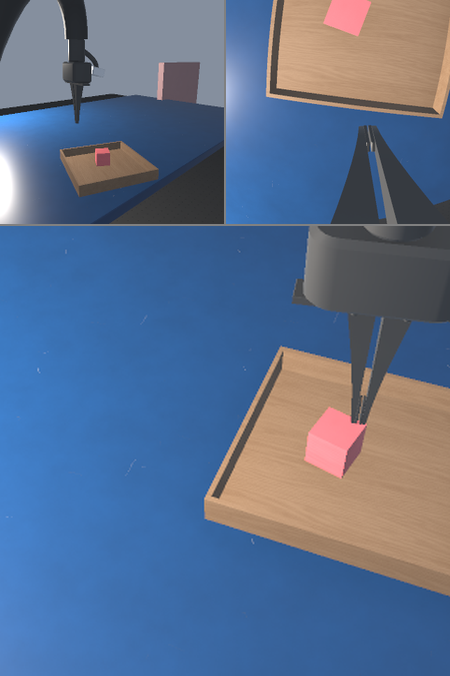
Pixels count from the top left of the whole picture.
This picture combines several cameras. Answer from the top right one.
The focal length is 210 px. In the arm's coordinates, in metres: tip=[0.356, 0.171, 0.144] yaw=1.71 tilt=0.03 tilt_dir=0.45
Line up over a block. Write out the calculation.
Block: at (347, 12)
Where the gripper would land: (357, 81)
Offset right in the image ≈ -0.012 m
Offset up in the image ≈ 0.089 m
Image right, in the arm's axes = (cos(yaw), sin(yaw)) = (cos(1.71), sin(1.71)) = (-0.139, 0.990)
Image up, in the arm's axes = (-sin(yaw), cos(yaw)) = (-0.990, -0.139)
Move = offset right × image right + offset up × image up = -0.012 × (-0.139, 0.990) + 0.089 × (-0.990, -0.139) = (-0.086, -0.024) m
Goal = tip + move = (0.356, 0.171) + (-0.086, -0.024) = (0.270, 0.147) m
Distance to move = √((-0.086)² + (-0.024)²) = 0.089 m
Lined up before the move (within 0.02 m)? 0.089 ≥ 0.02, so no
